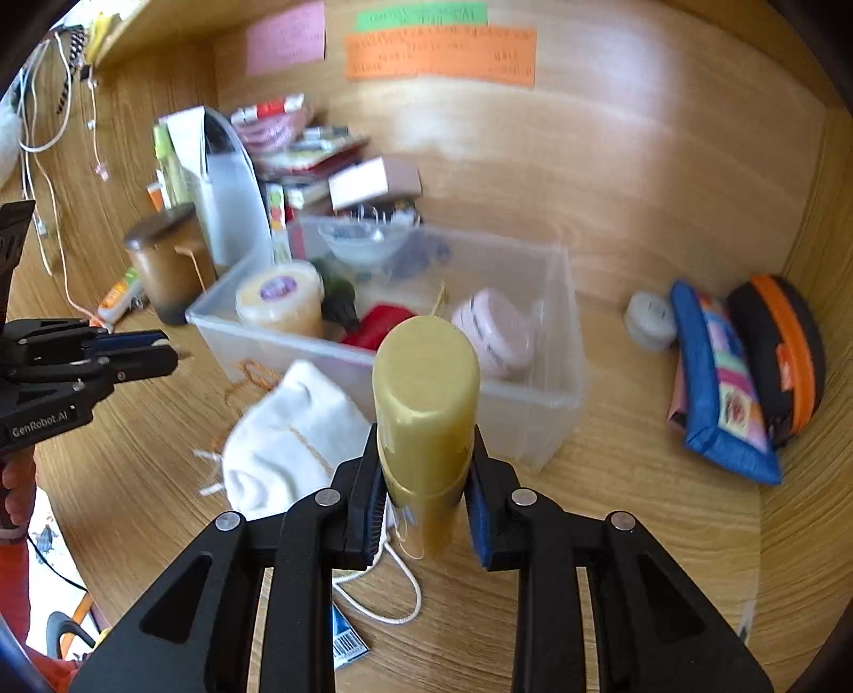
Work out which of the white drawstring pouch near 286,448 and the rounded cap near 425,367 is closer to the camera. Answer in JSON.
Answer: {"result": "rounded cap"}
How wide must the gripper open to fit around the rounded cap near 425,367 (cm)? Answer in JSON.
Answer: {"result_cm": 2}
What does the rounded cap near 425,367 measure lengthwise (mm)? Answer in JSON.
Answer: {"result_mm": 46}
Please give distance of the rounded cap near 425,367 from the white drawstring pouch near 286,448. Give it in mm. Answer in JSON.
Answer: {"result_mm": 109}
